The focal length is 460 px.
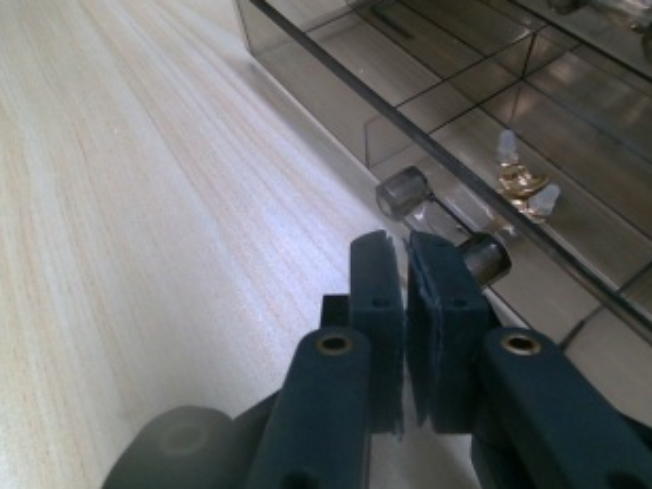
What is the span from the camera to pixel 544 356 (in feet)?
0.211

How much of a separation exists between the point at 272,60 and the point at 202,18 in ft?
0.172

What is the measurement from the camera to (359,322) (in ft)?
0.241

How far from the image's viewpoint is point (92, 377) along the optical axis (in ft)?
0.368

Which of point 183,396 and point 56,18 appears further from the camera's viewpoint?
point 56,18

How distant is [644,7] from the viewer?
8.9 cm

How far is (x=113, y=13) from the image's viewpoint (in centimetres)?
20.7

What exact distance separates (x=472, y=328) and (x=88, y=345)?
0.309 ft

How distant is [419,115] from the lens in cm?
15.1

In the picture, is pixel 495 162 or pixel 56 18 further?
pixel 56 18

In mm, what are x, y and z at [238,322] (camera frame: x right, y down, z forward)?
(-21, 19, 115)

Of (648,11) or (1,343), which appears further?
(1,343)

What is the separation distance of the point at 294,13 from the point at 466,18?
0.070 metres

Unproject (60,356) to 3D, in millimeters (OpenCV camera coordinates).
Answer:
(-65, 27, 116)

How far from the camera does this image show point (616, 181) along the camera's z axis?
12.0 centimetres

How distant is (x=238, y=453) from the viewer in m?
0.057

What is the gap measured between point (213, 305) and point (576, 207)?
0.325 ft
